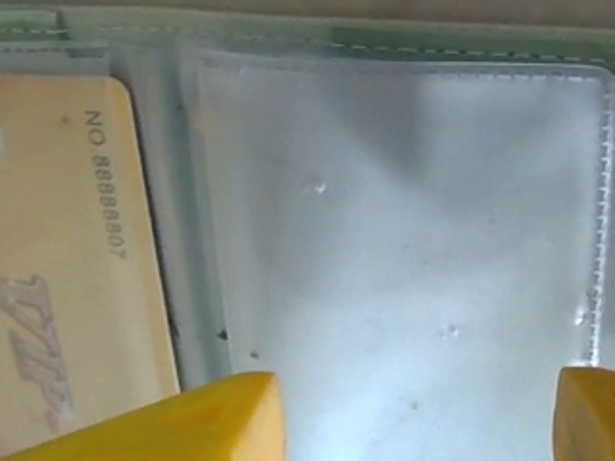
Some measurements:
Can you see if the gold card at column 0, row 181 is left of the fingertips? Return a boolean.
true
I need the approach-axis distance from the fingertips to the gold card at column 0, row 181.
about 38 mm
